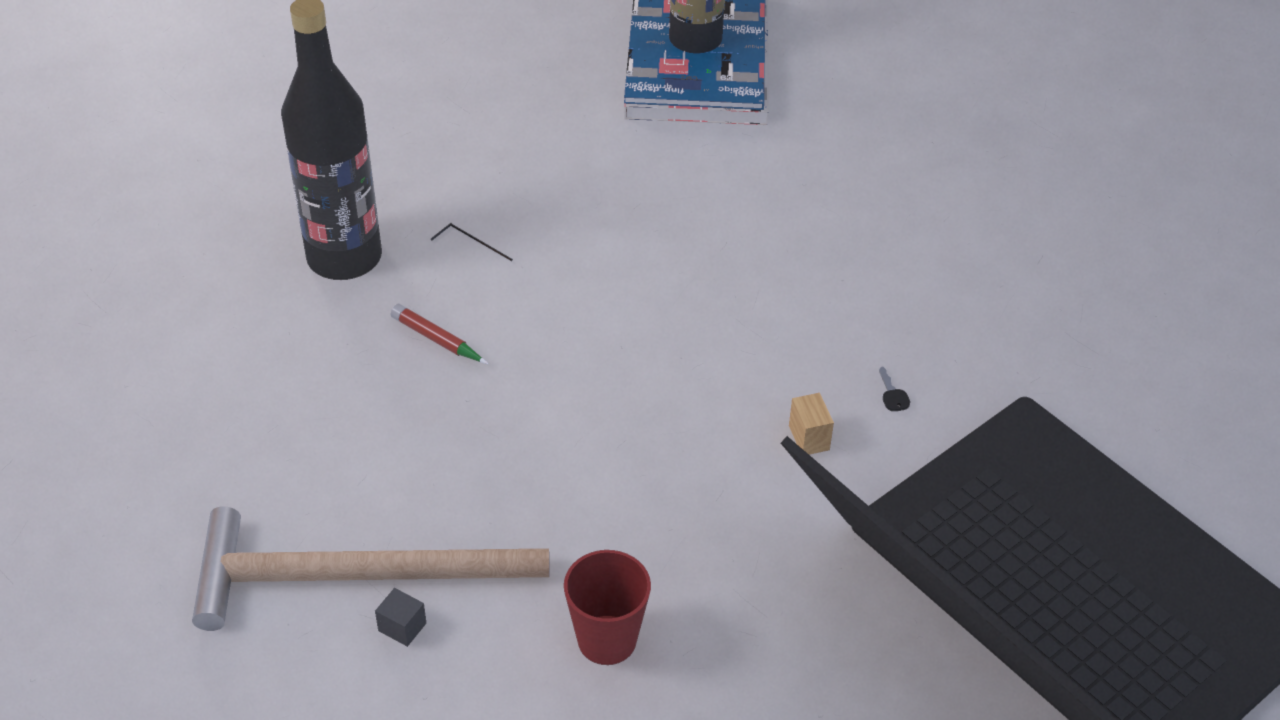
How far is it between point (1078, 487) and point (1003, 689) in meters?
0.222

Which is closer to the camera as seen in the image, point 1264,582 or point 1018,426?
point 1264,582

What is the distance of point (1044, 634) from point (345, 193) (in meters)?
0.753

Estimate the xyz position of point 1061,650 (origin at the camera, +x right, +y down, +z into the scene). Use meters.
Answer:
(0.347, 0.239, 1.456)

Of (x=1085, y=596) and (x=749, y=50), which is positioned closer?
(x=1085, y=596)

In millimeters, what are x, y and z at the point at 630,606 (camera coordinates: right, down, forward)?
(-8, 204, 1462)

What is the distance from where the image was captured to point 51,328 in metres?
1.700

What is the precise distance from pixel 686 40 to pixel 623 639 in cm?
78.4

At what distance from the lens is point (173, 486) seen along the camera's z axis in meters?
1.573

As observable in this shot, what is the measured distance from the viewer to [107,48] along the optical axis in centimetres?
199.3

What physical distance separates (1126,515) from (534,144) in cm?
73.7

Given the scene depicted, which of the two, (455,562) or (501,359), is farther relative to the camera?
(501,359)

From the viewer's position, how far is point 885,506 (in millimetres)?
1555

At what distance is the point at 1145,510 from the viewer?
1556mm

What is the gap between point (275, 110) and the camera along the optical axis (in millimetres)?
1924

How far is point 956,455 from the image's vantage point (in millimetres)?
1595

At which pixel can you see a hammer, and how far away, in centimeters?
[339,566], 148.9 centimeters

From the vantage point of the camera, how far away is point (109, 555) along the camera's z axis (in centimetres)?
152.1
